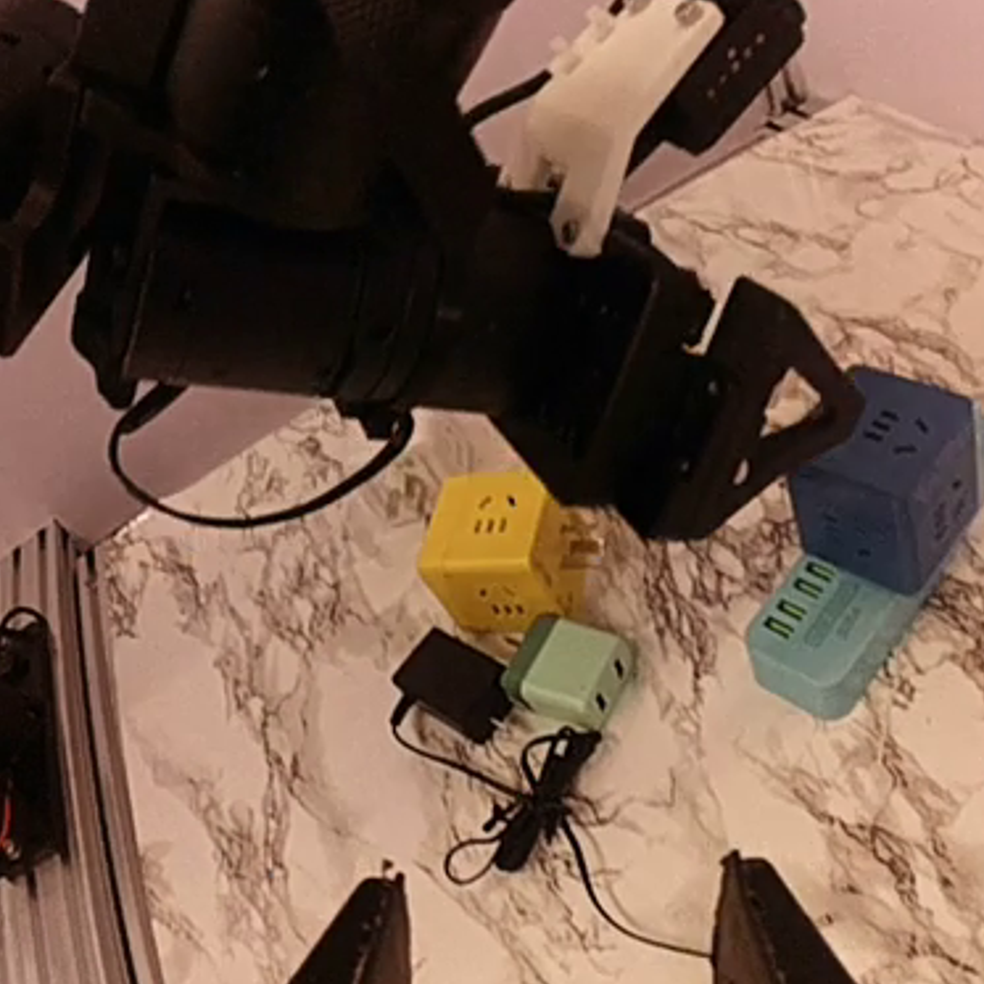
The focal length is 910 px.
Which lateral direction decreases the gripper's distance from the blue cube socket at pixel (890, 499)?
right
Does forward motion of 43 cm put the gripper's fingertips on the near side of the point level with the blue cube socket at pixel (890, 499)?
no
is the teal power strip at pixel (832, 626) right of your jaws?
yes
